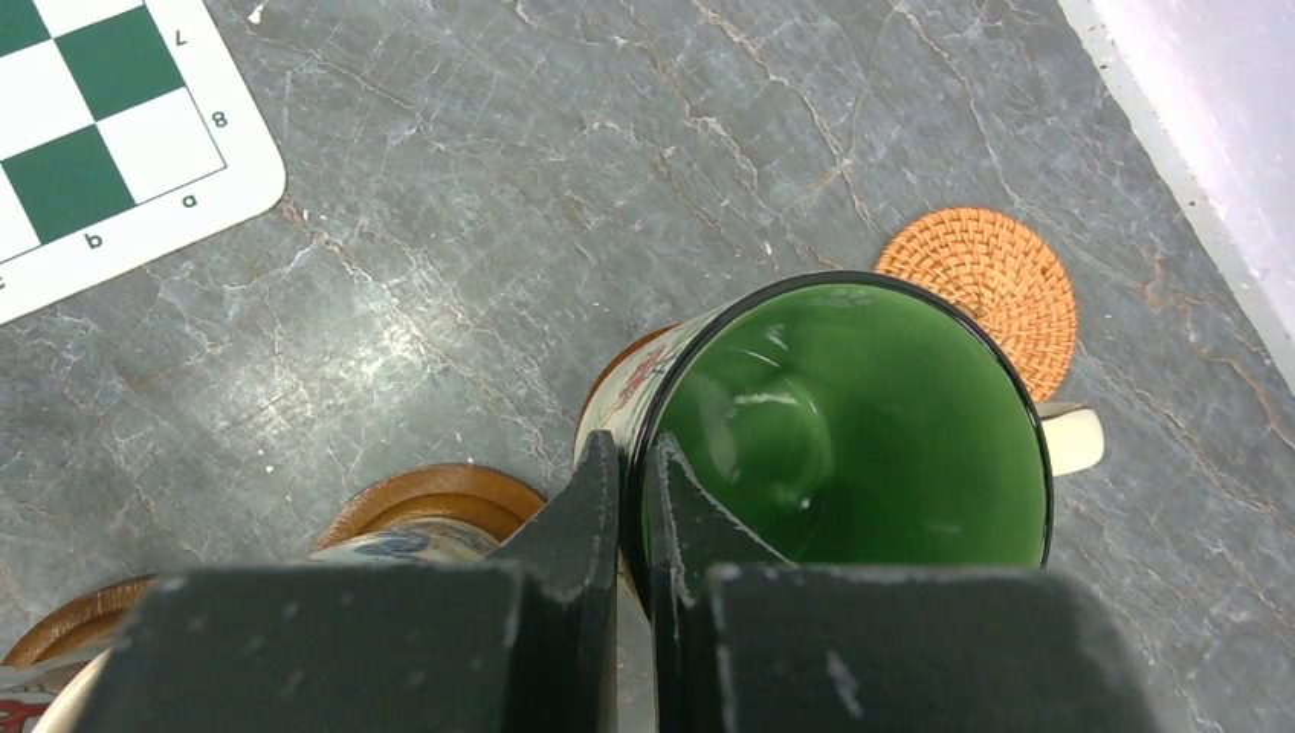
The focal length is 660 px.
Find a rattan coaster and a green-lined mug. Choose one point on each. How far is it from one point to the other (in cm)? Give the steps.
Rattan coaster: at (964, 252), depth: about 29.2 cm
Green-lined mug: at (869, 442), depth: about 18.1 cm
Gap in the image plane: about 10.8 cm
Depth gap = 29.2 - 18.1 = 11.1 cm
Distance = sqrt(gap in the image plane^2 + depth gap^2) = sqrt(10.8^2 + 11.1^2) = 15.5 cm
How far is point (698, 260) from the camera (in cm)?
28.3
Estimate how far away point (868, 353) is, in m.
0.169
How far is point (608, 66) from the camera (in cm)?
28.4
